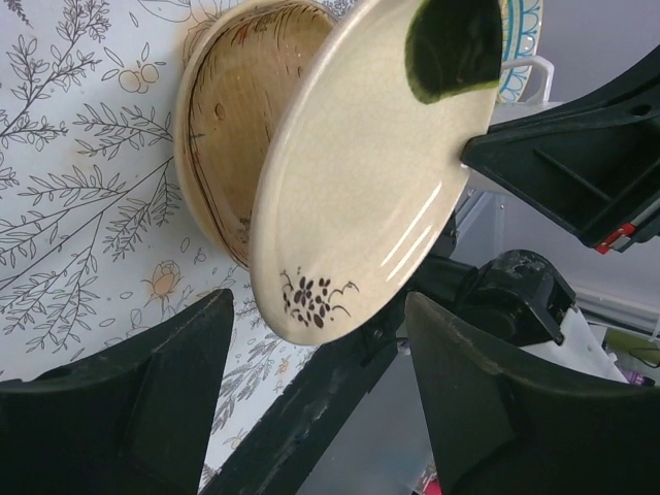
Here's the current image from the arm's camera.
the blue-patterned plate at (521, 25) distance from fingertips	418 millimetres
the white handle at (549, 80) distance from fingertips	296 millimetres
